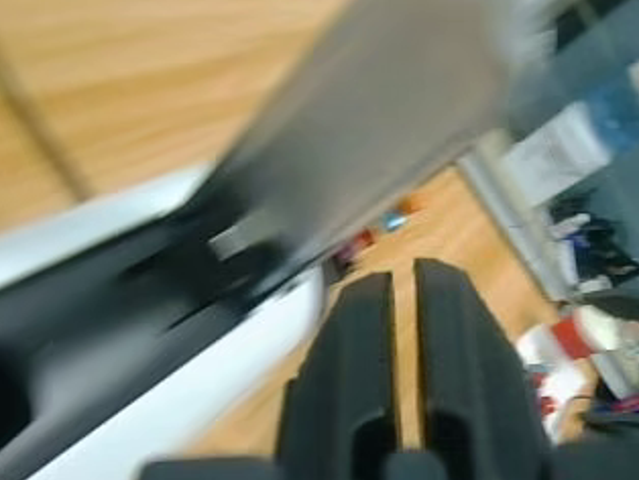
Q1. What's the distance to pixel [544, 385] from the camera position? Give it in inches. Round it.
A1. 30

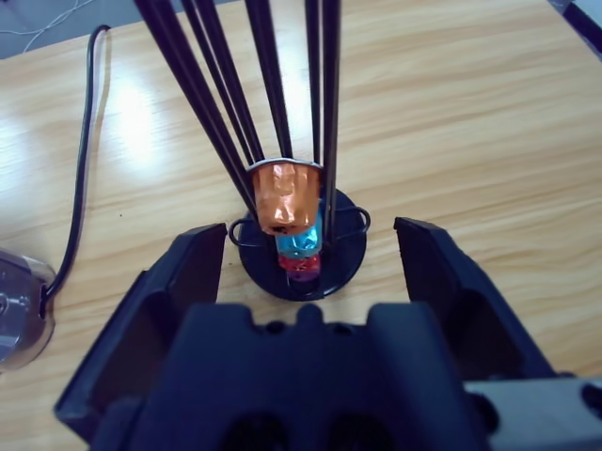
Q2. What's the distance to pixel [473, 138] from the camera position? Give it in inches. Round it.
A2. 11

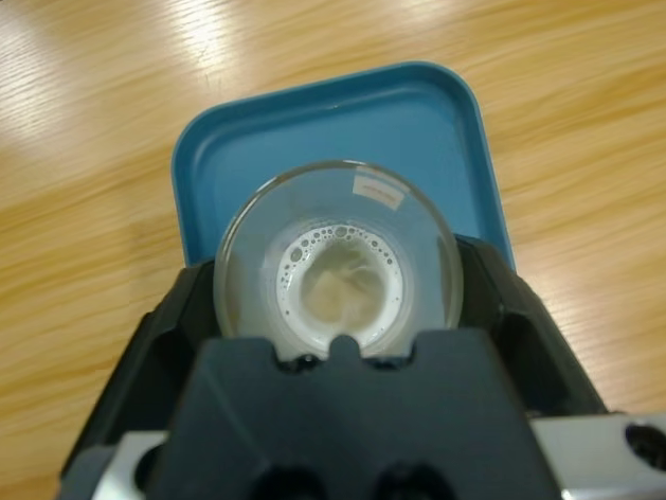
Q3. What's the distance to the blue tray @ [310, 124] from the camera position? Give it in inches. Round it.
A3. 7

